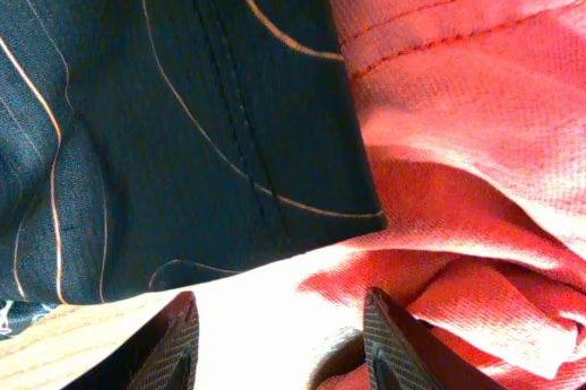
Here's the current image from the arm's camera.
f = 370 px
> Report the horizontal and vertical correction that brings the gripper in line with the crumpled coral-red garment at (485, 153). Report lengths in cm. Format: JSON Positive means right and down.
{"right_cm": 4.3, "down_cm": -4.6}
